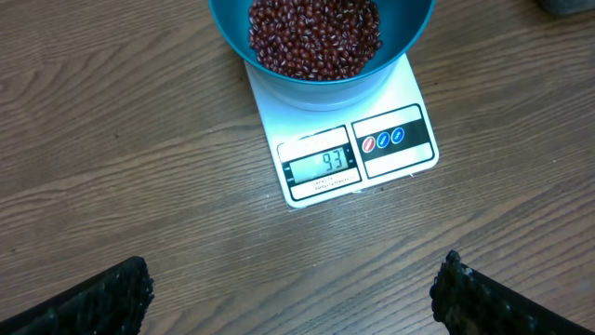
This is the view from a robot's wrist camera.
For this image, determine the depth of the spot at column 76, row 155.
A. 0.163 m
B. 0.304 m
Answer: B
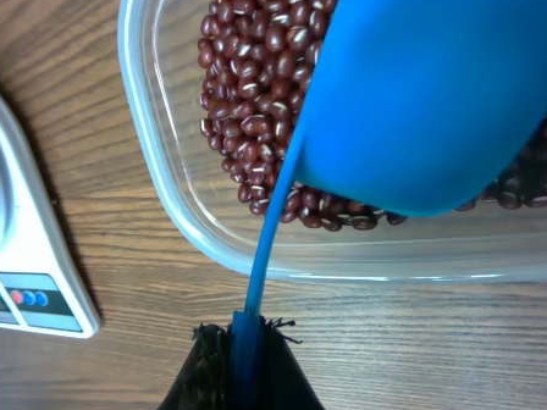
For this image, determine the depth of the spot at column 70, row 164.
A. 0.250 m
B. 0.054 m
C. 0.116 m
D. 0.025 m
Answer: A
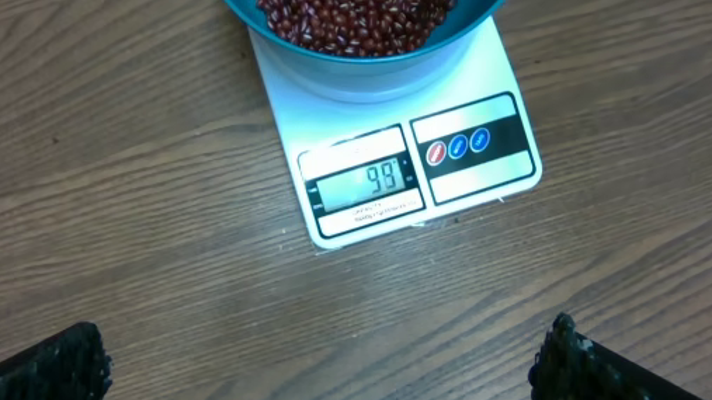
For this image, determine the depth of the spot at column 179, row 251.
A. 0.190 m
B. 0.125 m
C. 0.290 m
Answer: C
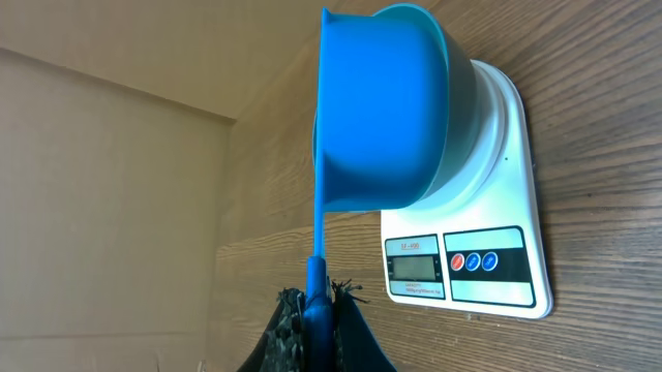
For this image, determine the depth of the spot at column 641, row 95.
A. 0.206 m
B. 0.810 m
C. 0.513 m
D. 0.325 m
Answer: A
